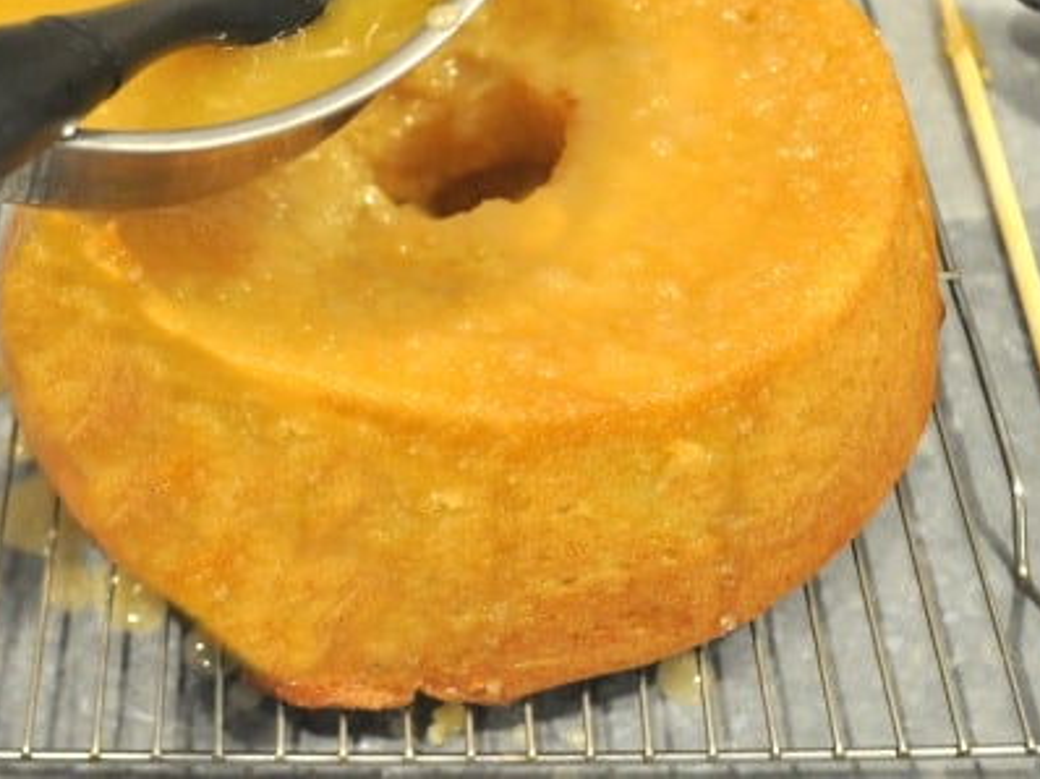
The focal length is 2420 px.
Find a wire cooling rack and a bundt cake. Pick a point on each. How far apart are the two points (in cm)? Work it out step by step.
Wire cooling rack: pixel (168, 696), depth ≈ 60.1 cm
Bundt cake: pixel (516, 330), depth ≈ 54.1 cm
Gap in the image plane ≈ 12.4 cm
Depth gap = 60.1 - 54.1 = 6.0 cm
Straight-line distance = sqrt(gap in the image plane^2 + depth gap^2) = sqrt(12.4^2 + 6.0^2) = 13.8 cm
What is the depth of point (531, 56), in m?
0.60
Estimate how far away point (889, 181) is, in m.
0.56
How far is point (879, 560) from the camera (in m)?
0.62
